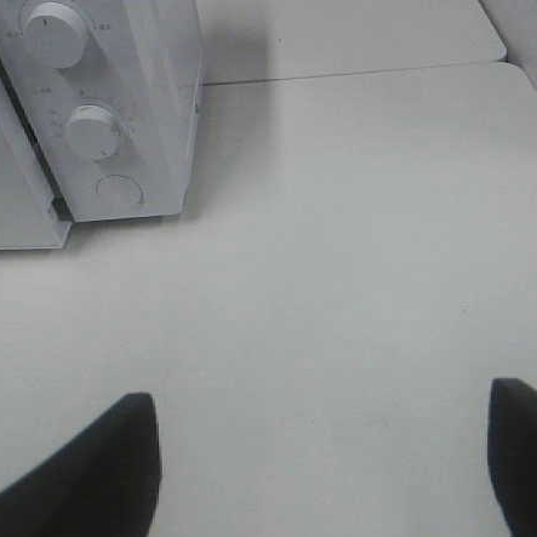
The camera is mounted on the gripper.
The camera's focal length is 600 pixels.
hand move to the round door button @ x=56, y=33:
Left by 15 cm, up by 7 cm, forward by 31 cm
